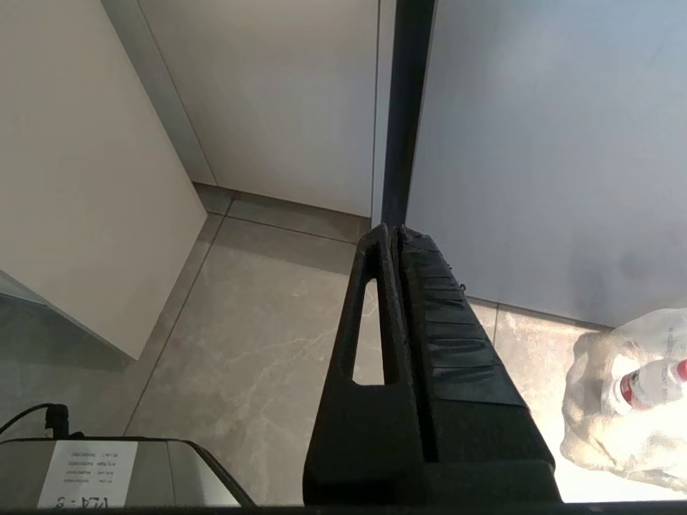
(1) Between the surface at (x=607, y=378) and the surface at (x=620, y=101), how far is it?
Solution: 72.8 centimetres
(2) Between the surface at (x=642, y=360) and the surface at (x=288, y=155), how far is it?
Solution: 85.6 centimetres
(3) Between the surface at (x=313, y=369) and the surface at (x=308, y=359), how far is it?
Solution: 2.5 centimetres
